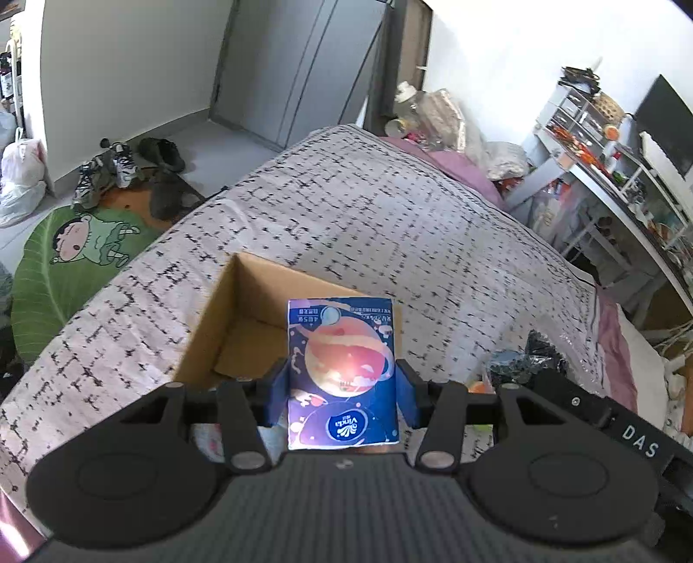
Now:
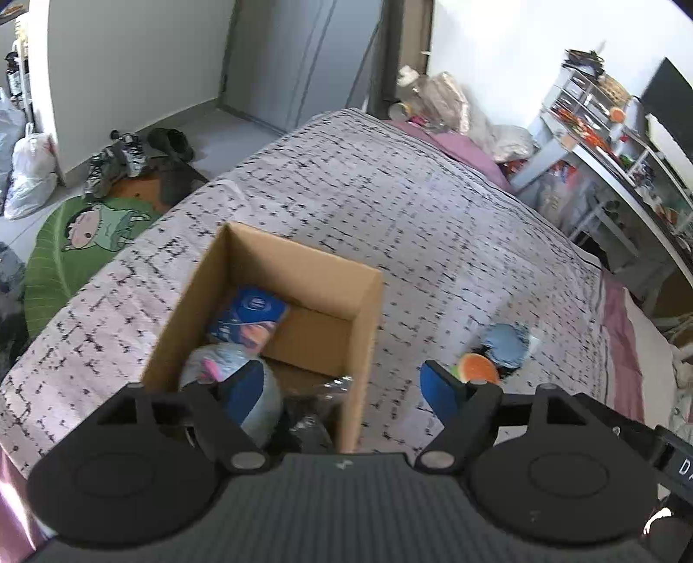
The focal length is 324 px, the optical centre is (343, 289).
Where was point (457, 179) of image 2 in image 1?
[456, 199]
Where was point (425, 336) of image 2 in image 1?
[434, 364]
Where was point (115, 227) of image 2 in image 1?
[104, 239]
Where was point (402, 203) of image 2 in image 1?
[404, 225]
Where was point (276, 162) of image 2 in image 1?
[277, 181]
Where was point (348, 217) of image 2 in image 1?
[352, 241]
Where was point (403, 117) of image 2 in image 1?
[399, 133]
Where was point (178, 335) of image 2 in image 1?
[189, 376]
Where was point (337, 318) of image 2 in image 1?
hidden
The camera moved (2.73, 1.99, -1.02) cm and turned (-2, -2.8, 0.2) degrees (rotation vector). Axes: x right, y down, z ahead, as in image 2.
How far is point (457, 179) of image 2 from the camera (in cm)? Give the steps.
Match in image 1: (456, 199)
Lens distortion: too large to triangulate
Depth by eye: about 62.6 cm
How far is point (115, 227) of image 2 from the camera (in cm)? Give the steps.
Match in image 1: (104, 239)
Lens distortion: too large to triangulate
Depth by eye: about 82.9 cm
